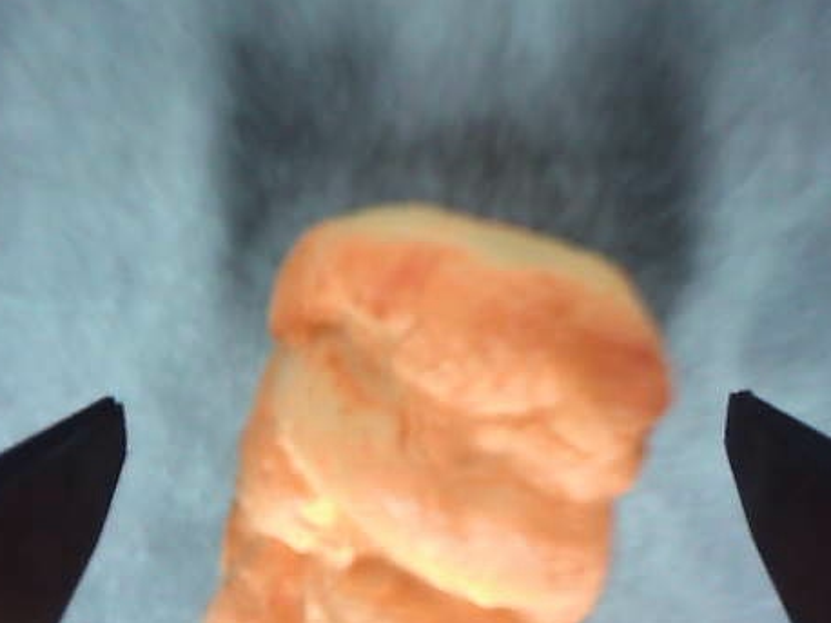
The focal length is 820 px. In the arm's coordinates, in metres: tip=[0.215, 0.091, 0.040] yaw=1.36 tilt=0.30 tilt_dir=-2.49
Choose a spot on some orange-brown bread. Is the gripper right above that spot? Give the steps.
Orange-brown bread: pixel (465, 395)
Where the gripper would land: (431, 421)
Offset right in the image ≈ 0.007 m
Offset up in the image ≈ 0.011 m
Image right, in the arm's axes = (cos(yaw), sin(yaw)) = (cos(1.36), sin(1.36)) = (0.209, 0.978)
Image up, in the arm's axes = (-sin(yaw), cos(yaw)) = (-0.978, 0.209)
Move = offset right × image right + offset up × image up = 0.007 × (0.209, 0.978) + 0.011 × (-0.978, 0.209) = (-0.009, 0.009) m
Goal = tip + move = (0.215, 0.091) + (-0.009, 0.009) = (0.206, 0.100) m
Length of the move = √((-0.009)² + 0.009²) = 0.013 m
Lined up (within 0.02 m)? 0.013 < 0.02, so yes
